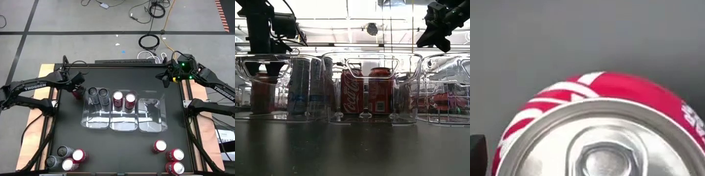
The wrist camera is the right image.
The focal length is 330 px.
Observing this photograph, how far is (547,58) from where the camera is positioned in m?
0.209

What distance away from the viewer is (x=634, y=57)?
206 millimetres

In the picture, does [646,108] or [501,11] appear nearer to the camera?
[646,108]

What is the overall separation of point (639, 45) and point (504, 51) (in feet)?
0.279

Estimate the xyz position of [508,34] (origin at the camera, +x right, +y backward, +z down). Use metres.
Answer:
(-0.051, -0.210, -0.034)

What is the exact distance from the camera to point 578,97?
0.089 metres

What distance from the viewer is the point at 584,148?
8.8 centimetres

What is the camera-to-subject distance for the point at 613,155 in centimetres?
8.7

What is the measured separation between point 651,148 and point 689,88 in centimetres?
12.6

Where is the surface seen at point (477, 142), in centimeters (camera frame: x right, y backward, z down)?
(-3.4, -10.0, 1.7)

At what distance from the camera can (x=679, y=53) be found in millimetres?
204

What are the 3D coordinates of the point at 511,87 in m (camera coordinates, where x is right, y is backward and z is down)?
(-0.049, -0.211, 0.000)

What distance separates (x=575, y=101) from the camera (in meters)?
0.087

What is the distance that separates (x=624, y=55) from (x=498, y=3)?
0.284 feet

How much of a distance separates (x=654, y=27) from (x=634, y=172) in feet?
0.443

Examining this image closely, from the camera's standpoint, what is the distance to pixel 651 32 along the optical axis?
8.08 inches

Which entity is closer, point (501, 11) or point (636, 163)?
point (636, 163)

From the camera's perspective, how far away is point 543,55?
0.686 feet

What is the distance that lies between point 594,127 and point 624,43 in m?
0.125

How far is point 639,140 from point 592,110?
1.5cm
